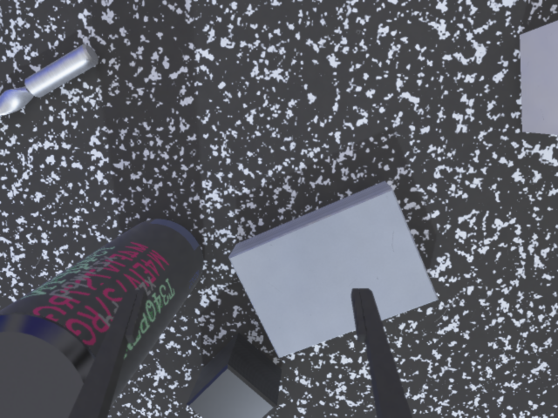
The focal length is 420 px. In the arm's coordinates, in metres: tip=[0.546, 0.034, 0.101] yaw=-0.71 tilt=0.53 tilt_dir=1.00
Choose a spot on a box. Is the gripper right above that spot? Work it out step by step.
Box: pixel (325, 267)
Where the gripper would land: (279, 211)
Offset right in the picture ≈ 0.029 m
Offset up in the picture ≈ -0.026 m
Picture right, in the arm's axes = (cos(yaw), sin(yaw)) = (cos(-0.71), sin(-0.71)) = (0.758, -0.652)
Picture up, in the arm's axes = (-sin(yaw), cos(yaw)) = (0.652, 0.758)
Move = offset right · picture right + offset up · picture up = 0.029 · (0.758, -0.652) + (-0.026) · (0.652, 0.758) = (0.005, -0.039) m
Target = tip + move = (0.546, 0.034) + (0.005, -0.039) = (0.551, -0.005) m
Length of the move = √(0.005² + (-0.039)²) = 0.039 m
Lined up (within 0.02 m)? 0.039 ≥ 0.02, so no
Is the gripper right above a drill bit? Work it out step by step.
Drill bit: pixel (49, 78)
Where the gripper would land: (279, 211)
Offset right in the picture ≈ -0.128 m
Offset up in the picture ≈ 0.078 m
Picture right, in the arm's axes = (cos(yaw), sin(yaw)) = (cos(-0.71), sin(-0.71)) = (0.758, -0.652)
Picture up, in the arm's axes = (-sin(yaw), cos(yaw)) = (0.652, 0.758)
Move = offset right · picture right + offset up · picture up = -0.128 · (0.758, -0.652) + 0.078 · (0.652, 0.758) = (-0.046, 0.143) m
Target = tip + move = (0.546, 0.034) + (-0.046, 0.143) = (0.500, 0.177) m
Length of the move = √((-0.046)² + 0.143²) = 0.150 m
Lined up (within 0.02 m)? 0.150 ≥ 0.02, so no
